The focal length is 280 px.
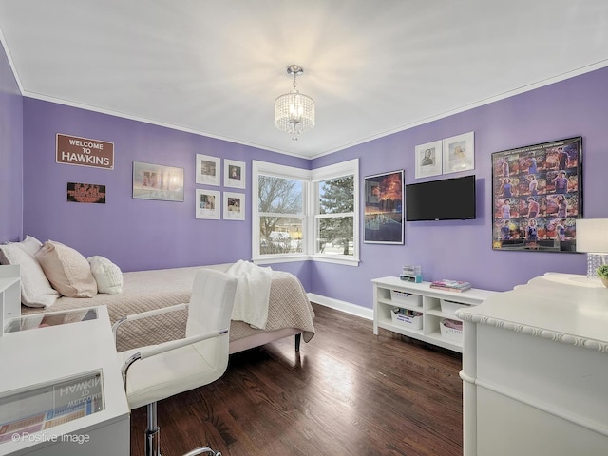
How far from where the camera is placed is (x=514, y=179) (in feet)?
8.59

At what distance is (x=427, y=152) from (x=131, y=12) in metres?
2.99

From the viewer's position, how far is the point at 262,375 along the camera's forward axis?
2.34 meters

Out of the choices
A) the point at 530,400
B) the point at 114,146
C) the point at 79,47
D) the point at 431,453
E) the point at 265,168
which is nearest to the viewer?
the point at 530,400

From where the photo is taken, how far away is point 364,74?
7.70 feet

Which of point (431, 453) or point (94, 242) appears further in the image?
point (94, 242)

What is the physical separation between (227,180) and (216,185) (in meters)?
0.18

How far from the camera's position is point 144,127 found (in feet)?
10.9

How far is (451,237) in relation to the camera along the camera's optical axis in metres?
3.09

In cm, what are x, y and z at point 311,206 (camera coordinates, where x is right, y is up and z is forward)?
(12, 37, 489)

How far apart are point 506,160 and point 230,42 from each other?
2637mm

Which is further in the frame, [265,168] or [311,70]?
[265,168]

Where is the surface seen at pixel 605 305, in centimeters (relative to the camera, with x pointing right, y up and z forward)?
(119, -31, 110)

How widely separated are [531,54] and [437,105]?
35.9 inches

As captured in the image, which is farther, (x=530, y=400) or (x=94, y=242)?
(x=94, y=242)

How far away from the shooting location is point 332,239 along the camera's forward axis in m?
4.62

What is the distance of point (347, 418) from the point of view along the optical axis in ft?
5.92

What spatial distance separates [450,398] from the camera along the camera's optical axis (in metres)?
2.01

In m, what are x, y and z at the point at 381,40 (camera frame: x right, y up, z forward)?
(0.53, 1.29, 1.93)

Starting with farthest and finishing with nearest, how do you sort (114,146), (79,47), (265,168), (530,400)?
(265,168) → (114,146) → (79,47) → (530,400)

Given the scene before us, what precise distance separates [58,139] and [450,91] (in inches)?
153

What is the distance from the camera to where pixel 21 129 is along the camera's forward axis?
2600mm

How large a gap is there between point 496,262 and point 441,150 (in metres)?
1.33
